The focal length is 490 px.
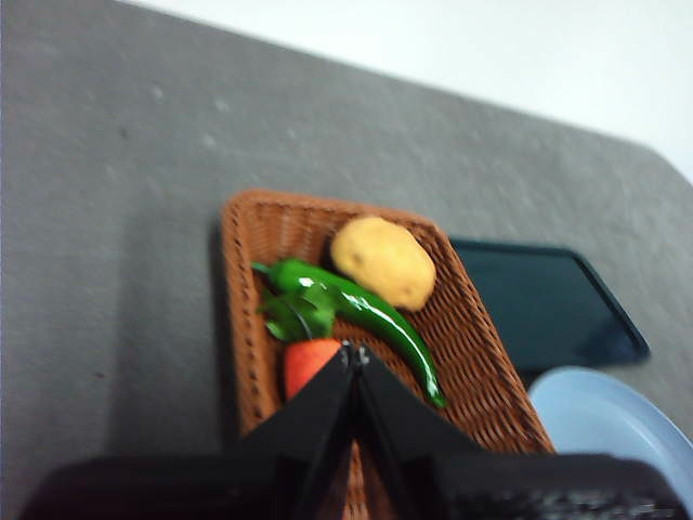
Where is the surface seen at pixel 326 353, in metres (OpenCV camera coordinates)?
(-0.018, 0.058, 0.308)

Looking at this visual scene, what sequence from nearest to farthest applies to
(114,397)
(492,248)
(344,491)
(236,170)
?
(344,491) < (114,397) < (236,170) < (492,248)

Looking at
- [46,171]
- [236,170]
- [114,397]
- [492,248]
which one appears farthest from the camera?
[492,248]

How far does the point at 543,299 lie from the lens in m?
0.528

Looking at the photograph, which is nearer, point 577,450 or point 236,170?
point 577,450

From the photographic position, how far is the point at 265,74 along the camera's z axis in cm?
63.0

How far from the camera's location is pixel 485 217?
601 mm

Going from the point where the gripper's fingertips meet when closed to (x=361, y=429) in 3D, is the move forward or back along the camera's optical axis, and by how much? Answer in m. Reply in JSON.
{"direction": "back", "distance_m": 0.022}

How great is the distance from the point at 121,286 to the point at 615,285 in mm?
555

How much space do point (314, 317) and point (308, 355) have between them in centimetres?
2.8

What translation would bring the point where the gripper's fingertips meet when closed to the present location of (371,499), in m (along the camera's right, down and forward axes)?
(0.004, 0.023, -0.030)

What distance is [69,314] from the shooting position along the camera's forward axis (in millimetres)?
316

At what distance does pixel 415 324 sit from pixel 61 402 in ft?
0.842

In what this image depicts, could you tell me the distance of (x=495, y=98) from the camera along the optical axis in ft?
2.874

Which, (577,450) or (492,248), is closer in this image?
(577,450)

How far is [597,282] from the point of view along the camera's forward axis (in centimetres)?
59.1

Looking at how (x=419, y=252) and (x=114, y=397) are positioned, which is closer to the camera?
(x=114, y=397)

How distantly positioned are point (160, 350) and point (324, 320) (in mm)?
109

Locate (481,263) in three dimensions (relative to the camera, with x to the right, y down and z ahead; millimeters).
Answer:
(136, 3, 529)

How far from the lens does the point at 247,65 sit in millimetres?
628

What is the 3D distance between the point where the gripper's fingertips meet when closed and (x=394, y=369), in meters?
0.250

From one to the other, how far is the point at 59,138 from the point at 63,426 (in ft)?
0.843

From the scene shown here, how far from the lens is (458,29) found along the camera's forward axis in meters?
0.762

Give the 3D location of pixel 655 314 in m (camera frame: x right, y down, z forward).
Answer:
(0.367, 0.066, 0.604)

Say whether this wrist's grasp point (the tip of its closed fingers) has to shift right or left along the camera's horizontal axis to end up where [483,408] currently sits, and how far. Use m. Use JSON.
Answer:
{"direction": "right", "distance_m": 0.091}

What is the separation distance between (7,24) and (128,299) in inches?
14.39

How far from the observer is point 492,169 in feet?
2.294
